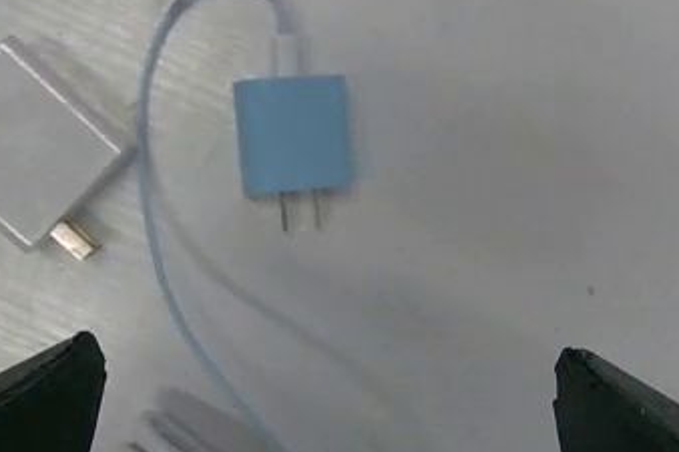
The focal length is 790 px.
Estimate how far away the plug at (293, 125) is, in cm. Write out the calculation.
Actual size ≈ 4.6 cm
Edges: (288, 74), (300, 198)
Apparent size = √((300 − 288)² + (198 − 74)²) = 125 px
Distance from the camera = focal length × actual size ÷ apparent size = 790 × 4.6 ÷ 125 = 29.1 cm
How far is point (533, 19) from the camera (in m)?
0.330
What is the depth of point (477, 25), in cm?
32.6
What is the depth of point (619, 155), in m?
0.343
